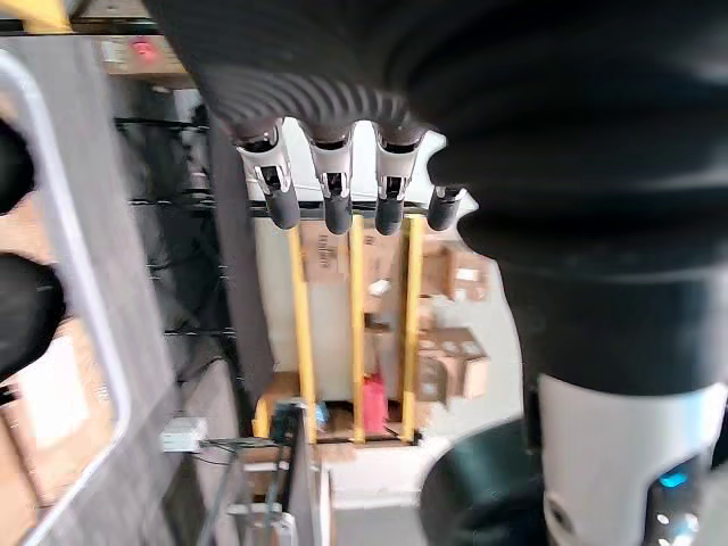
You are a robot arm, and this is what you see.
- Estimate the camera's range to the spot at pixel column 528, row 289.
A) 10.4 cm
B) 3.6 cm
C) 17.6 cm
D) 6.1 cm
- D
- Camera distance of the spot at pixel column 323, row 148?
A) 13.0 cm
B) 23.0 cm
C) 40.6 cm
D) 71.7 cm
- A
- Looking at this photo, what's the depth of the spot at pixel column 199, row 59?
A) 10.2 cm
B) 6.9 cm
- B
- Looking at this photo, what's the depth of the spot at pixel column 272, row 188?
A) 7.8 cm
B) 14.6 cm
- B
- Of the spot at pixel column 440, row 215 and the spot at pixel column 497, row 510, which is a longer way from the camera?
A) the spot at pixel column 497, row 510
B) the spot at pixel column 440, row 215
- B
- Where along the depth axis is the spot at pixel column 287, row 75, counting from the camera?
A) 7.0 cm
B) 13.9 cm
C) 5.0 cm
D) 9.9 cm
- A
